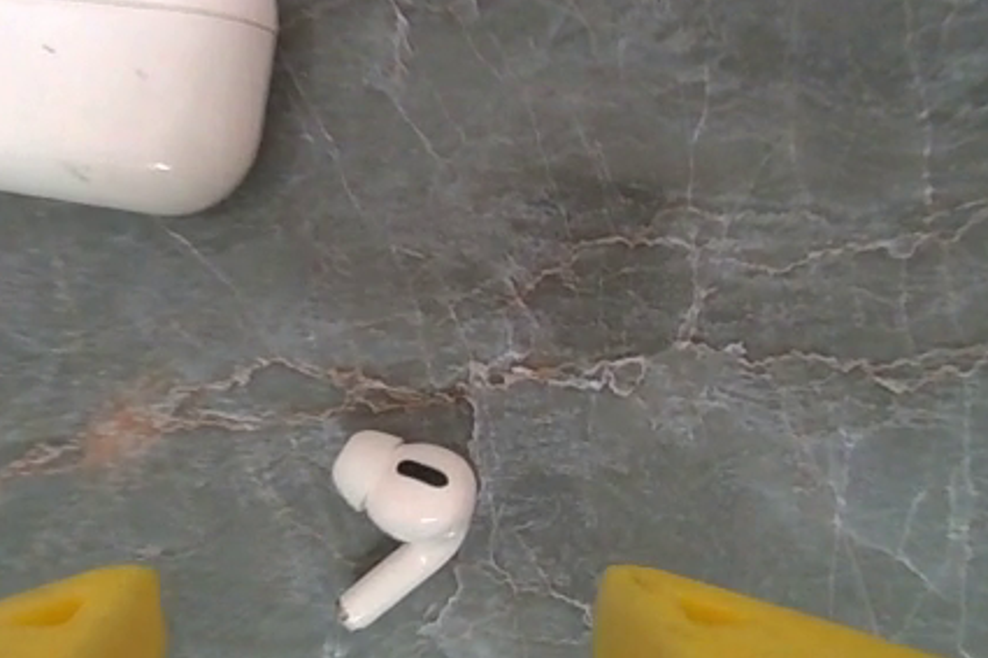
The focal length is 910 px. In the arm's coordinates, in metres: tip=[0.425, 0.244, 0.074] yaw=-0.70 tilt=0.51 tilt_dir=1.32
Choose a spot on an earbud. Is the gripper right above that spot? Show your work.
Earbud: pixel (405, 519)
Going straight down, the gripper lands at: (441, 506)
Gap right in the picture ~ -0.005 m
Gap up in the picture ~ -0.003 m
Picture right, in the arm's axes = (cos(yaw), sin(yaw)) = (cos(-0.70), sin(-0.70)) = (0.765, -0.644)
Picture up, in the arm's axes = (-sin(yaw), cos(yaw)) = (0.644, 0.765)
Move = gap right * picture right + gap up * picture up = -0.005 * (0.765, -0.644) + (-0.003) * (0.644, 0.765) = (-0.006, 0.001) m
Goal = tip + move = (0.425, 0.244) + (-0.006, 0.001) = (0.419, 0.245) m
Length of the move = sqrt((-0.006)**2 + 0.001**2) = 0.006 m
Lined up (within 0.02 m)? 0.006 < 0.02, so yes
